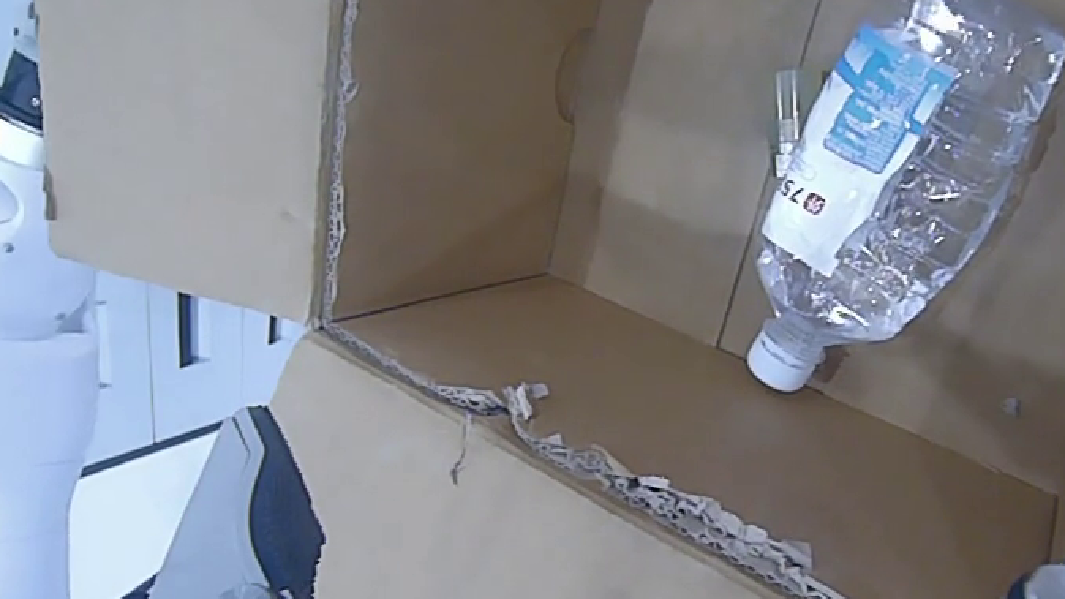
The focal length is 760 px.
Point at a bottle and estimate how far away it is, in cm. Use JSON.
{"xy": [918, 131], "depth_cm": 28.5}
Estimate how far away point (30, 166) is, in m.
0.465
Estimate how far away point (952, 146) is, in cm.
28.9
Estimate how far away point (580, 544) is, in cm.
25.7
